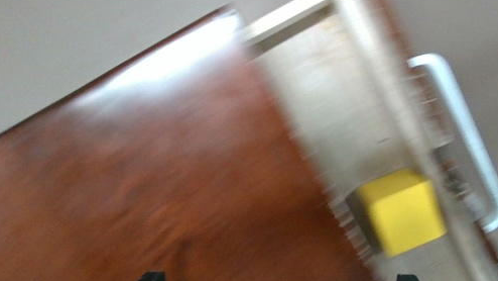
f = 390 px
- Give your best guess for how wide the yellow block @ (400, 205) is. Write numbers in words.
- Five centimetres
